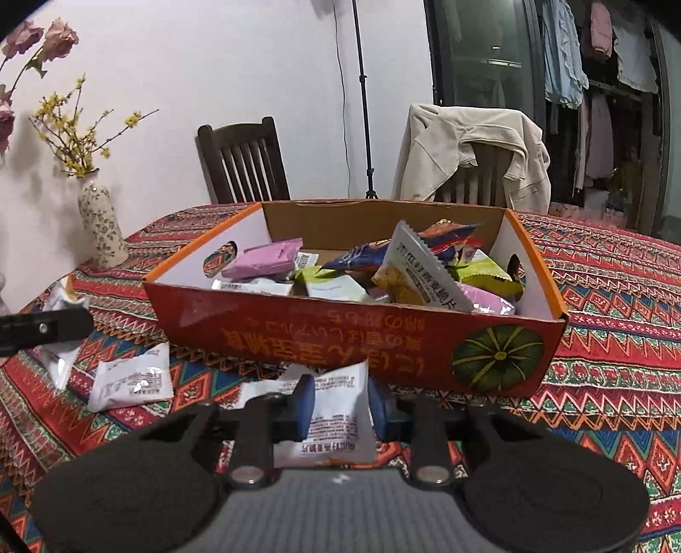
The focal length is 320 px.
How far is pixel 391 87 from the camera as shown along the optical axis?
145.0 centimetres

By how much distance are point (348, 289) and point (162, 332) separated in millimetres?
205

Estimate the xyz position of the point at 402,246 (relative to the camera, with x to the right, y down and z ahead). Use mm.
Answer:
(36, -37, 184)

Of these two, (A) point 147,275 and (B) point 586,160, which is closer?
(A) point 147,275

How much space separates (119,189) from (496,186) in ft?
3.856

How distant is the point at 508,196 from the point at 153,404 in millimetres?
1156

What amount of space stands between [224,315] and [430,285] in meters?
0.147

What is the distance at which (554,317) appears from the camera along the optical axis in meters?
0.160

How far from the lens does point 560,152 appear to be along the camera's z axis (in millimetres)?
2204

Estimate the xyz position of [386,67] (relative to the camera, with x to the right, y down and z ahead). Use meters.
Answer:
(0.249, -1.342, 1.382)

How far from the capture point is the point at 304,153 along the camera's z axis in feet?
4.388

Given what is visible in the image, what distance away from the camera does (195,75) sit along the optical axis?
0.683 metres

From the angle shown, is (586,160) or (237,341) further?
(586,160)

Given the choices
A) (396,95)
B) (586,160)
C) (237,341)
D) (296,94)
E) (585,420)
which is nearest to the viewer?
(585,420)

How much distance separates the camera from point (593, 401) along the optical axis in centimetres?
17.2

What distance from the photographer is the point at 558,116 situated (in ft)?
6.544

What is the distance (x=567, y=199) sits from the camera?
2.455 m

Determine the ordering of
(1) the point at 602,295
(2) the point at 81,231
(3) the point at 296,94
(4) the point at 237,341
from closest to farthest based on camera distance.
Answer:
(4) the point at 237,341, (1) the point at 602,295, (2) the point at 81,231, (3) the point at 296,94

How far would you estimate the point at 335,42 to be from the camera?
130.4cm

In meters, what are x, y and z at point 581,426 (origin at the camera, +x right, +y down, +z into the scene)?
(0.165, 0.081, 0.160)

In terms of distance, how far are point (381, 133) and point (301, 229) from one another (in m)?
1.501

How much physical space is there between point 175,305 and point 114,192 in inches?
22.99

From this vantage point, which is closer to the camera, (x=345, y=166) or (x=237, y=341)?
(x=237, y=341)
